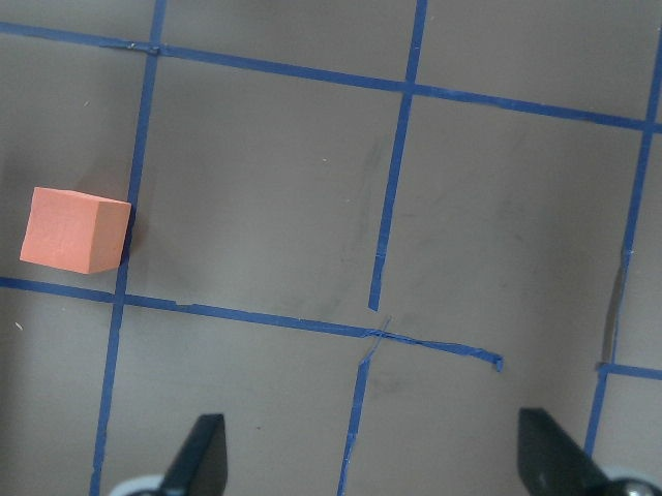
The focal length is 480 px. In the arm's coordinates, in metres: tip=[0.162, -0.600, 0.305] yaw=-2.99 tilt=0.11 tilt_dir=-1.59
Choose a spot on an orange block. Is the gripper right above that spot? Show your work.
Orange block: at (77, 229)
Going straight down, the gripper lands at: (340, 306)
Offset right in the image ≈ -0.222 m
Offset up in the image ≈ 0.076 m
Image right, in the arm's axes = (cos(yaw), sin(yaw)) = (cos(-2.99), sin(-2.99)) = (-0.989, -0.151)
Image up, in the arm's axes = (-sin(yaw), cos(yaw)) = (0.151, -0.989)
Move = offset right · image right + offset up · image up = -0.222 · (-0.989, -0.151) + 0.076 · (0.151, -0.989) = (0.231, -0.042) m
New position = tip + move = (0.162, -0.600) + (0.231, -0.042) = (0.393, -0.642) m
Length of the move = √(0.231² + (-0.042)²) = 0.235 m
Lined up (within 0.02 m)? 0.235 ≥ 0.02, so no
